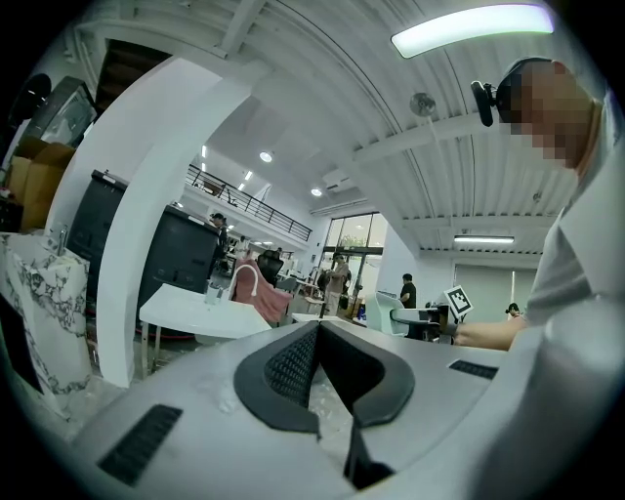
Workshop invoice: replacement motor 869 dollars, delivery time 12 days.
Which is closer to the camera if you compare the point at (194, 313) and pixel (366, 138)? Looks like the point at (194, 313).
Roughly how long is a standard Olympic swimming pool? An Olympic swimming pool is 50 metres long.
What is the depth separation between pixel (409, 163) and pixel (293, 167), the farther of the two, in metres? Roughly 3.97 metres.
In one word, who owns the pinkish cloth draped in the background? Unknown
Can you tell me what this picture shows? A fisheye view past dark gripper jaws into a bright, white-walled indoor workspace, with a person wearing head-mounted gear close by on the right and several other people in the background.
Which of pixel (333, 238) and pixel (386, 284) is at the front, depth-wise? That's pixel (386, 284).
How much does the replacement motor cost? The replacement motor costs 869 dollars.
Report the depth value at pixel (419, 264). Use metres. It's 3.89 metres away.
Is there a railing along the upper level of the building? Yes, there is.
